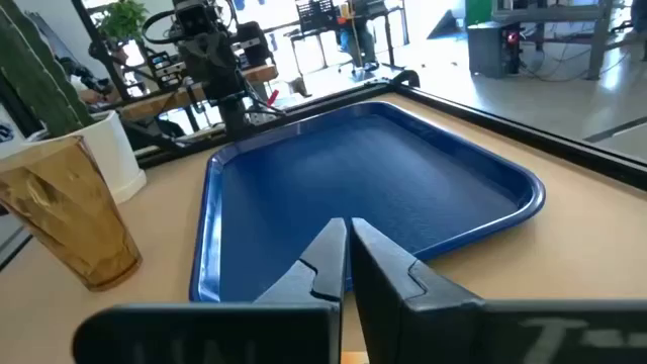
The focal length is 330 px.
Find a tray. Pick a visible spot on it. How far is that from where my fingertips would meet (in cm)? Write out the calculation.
Where the fingertips would meet: at (354, 237), depth ≈ 10.9 cm
Tray: at (362, 162), depth ≈ 49.9 cm
Forward = object depth − fingertip depth = 49.9 − 10.9 = 39.0 cm
Right of the fingertips ≈ 4.9 cm
Down from the fingertips ≈ -4.8 cm
Total distance = √(forward² + right² + down²) = √(39.0² + 4.9² + (-4.8)²) = 39.6 cm
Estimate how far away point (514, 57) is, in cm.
353.6
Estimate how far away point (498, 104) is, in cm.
297.8
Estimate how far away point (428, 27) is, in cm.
464.7
